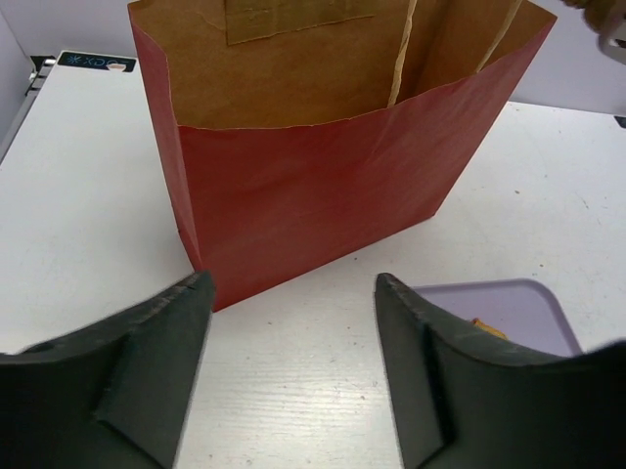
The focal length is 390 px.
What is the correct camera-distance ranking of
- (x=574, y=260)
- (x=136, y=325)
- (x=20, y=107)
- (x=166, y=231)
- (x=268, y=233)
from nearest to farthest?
(x=136, y=325) < (x=268, y=233) < (x=166, y=231) < (x=574, y=260) < (x=20, y=107)

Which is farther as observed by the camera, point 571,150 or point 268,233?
point 571,150

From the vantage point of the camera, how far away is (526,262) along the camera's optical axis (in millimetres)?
508

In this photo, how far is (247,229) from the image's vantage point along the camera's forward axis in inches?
11.46

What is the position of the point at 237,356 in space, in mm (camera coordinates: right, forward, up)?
(-70, 391, -120)

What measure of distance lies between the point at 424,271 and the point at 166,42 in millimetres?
370

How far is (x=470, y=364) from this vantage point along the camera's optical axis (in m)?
0.061

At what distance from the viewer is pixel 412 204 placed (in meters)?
0.431

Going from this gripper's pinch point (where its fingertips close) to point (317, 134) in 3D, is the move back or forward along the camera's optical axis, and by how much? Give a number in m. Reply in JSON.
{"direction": "forward", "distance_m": 0.083}

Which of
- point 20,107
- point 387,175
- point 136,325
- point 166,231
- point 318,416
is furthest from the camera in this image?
point 20,107

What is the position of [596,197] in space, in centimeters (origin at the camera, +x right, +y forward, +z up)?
(45.5, 59.5, 6.3)

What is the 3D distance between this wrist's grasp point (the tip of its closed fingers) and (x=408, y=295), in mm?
50

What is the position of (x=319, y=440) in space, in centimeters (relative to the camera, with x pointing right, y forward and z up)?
(1.3, 36.1, -19.1)

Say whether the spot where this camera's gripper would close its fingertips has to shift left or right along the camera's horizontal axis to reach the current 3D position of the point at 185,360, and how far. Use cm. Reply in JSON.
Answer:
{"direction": "left", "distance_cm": 3.1}

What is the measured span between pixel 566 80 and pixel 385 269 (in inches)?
20.28

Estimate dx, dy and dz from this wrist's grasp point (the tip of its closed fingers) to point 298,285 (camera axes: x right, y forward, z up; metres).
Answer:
(-0.002, 0.293, -0.038)

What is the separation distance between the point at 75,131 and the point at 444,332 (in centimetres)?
57.8

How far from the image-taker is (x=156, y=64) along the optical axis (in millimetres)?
222

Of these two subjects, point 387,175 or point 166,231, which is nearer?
point 387,175

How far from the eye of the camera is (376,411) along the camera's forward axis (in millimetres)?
382

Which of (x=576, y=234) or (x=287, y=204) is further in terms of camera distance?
(x=576, y=234)

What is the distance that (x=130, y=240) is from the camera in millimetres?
443

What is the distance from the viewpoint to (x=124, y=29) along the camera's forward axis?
22.68 inches

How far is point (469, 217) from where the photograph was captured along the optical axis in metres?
0.536

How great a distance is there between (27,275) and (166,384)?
0.399m

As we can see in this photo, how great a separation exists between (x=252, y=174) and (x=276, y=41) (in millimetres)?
154

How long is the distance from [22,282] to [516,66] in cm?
50.7
